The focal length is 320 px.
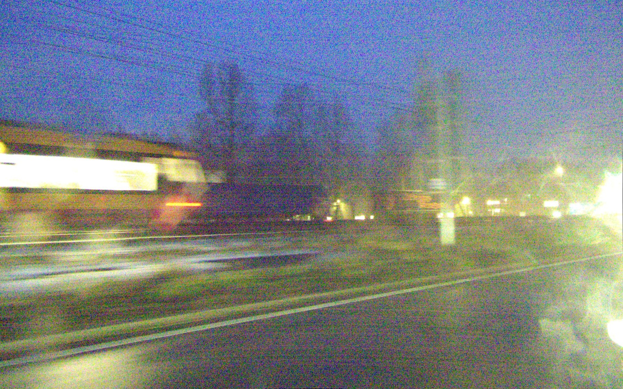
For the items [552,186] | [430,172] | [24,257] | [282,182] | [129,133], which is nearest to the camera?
[24,257]

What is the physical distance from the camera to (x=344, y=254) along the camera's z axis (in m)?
7.95

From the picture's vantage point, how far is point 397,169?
53.7 metres

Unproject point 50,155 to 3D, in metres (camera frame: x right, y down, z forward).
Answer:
(-9.12, -1.37, 11.04)

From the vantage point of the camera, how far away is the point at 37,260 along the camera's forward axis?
6.50m

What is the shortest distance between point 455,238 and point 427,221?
1717mm

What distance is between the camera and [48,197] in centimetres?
1090

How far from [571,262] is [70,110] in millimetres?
16160

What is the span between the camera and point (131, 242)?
314 inches

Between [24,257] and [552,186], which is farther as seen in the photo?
[552,186]

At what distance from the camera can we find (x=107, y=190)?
463 inches

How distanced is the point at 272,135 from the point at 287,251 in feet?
119

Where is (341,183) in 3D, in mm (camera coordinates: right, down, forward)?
(3998, -1799, 46699)

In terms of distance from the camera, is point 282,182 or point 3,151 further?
point 282,182

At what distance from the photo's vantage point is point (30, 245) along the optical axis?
700 cm

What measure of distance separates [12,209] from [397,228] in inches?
529

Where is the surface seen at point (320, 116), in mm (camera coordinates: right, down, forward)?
(27, -333, 1370)

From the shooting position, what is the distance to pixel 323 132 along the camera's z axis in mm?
44421

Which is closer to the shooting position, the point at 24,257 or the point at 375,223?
the point at 24,257

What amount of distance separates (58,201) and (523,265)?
561 inches

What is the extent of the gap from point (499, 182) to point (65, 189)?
21.7 meters

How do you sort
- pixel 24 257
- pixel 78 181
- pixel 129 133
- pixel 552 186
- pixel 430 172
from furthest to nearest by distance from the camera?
1. pixel 552 186
2. pixel 129 133
3. pixel 78 181
4. pixel 430 172
5. pixel 24 257

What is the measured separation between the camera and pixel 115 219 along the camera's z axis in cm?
1186
